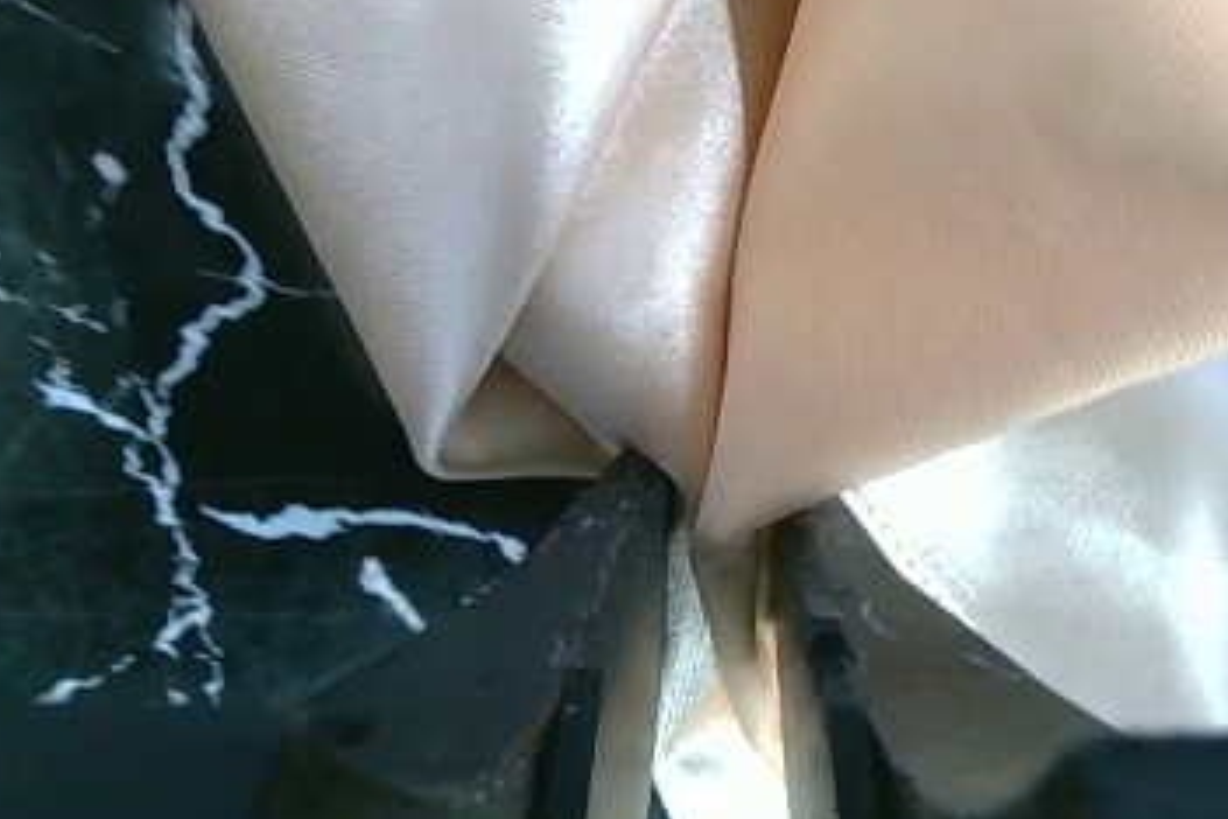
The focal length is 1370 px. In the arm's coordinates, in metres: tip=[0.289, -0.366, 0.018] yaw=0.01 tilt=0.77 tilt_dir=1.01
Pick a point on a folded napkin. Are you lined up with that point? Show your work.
Folded napkin: pixel (764, 61)
Where the gripper would land if lowered vertically: (687, 474)
Error right in the image ≈ 0.000 m
Error up in the image ≈ 0.047 m
Image right, in the arm's axes = (cos(yaw), sin(yaw)) = (cos(0.01), sin(0.01)) = (1.000, 0.010)
Image up, in the arm's axes = (-sin(yaw), cos(yaw)) = (-0.010, 1.000)
Move = error right × image right + error up × image up = 0.000 × (1.000, 0.010) + 0.047 × (-0.010, 1.000) = (0.000, 0.047) m
New position = tip + move = (0.289, -0.366) + (0.000, 0.047) = (0.289, -0.319) m
Length of the move = √(0.000² + 0.047²) = 0.047 m
Lined up (within 0.02 m)? 0.047 ≥ 0.02, so no
